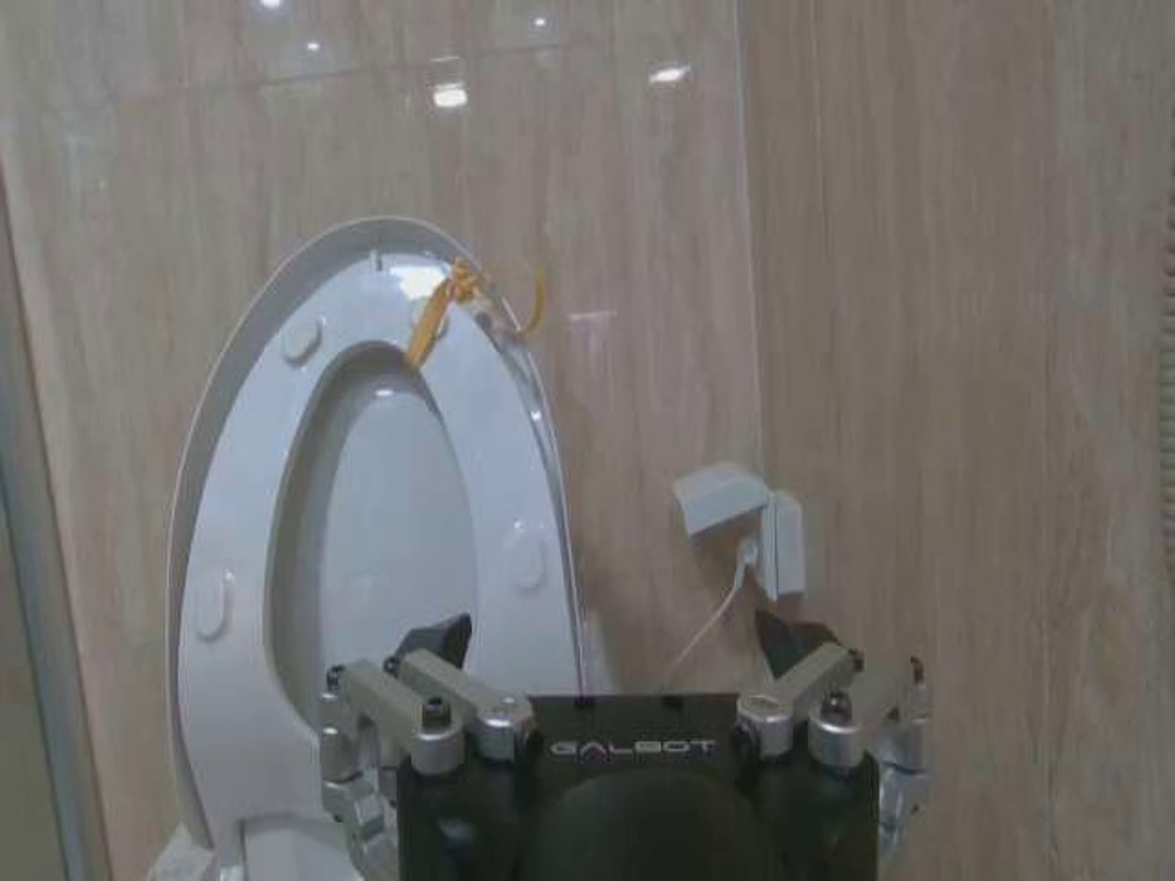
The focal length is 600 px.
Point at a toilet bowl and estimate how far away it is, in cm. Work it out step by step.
Location: (364, 496)
Edges: (169, 559), (567, 535)
Span in pixels = sqrt((567 - 169)^2 + (559 - 535)^2) = 399 px
True span ≈ 38.4 cm
Distance from the camera = focal length * true span / span in pixels = 600 * 38.4 / 399 = 57.7 cm
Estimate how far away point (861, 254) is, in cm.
60.8
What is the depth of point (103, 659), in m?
0.875
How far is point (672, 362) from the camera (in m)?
0.886
